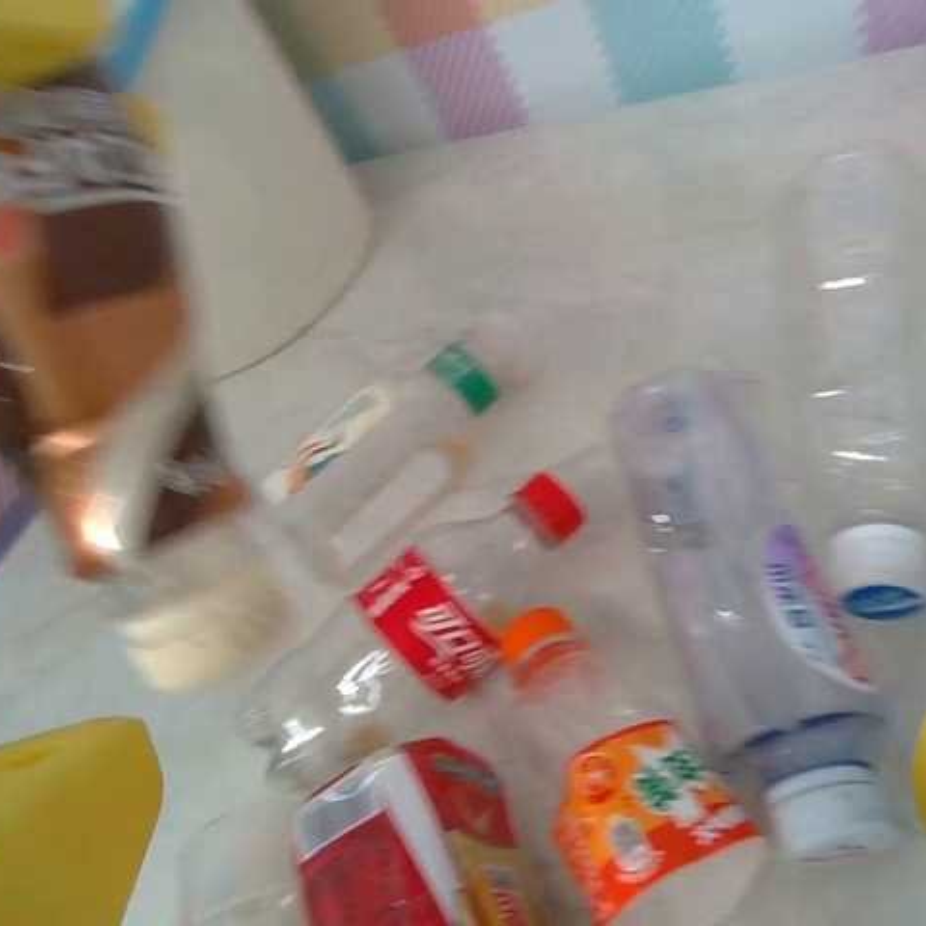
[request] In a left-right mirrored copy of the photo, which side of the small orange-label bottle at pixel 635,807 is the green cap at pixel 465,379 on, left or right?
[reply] Right
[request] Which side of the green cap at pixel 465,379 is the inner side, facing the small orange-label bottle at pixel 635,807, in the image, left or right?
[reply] Right
